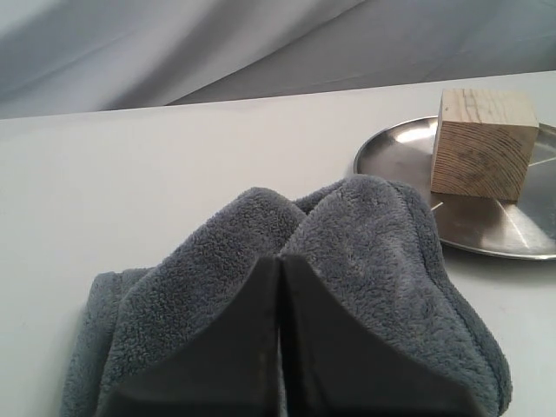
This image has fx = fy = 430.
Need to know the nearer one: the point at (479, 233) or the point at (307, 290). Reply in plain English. Measured from the camera, the closer of the point at (479, 233) and the point at (307, 290) is the point at (307, 290).
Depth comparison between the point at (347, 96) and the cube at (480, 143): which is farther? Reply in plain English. Of the point at (347, 96) and the cube at (480, 143), the one with the larger depth is the point at (347, 96).
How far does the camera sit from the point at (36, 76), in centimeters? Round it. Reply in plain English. Seen from the camera, the point at (36, 76) lies at a depth of 96 cm.
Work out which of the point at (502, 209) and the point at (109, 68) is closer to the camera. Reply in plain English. Between the point at (502, 209) and the point at (109, 68), the one closer to the camera is the point at (502, 209).
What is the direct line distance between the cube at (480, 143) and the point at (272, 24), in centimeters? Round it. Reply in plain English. The segment joining the cube at (480, 143) and the point at (272, 24) has a length of 66 cm.
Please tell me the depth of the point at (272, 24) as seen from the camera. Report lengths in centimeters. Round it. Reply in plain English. The point at (272, 24) lies at roughly 94 cm from the camera.
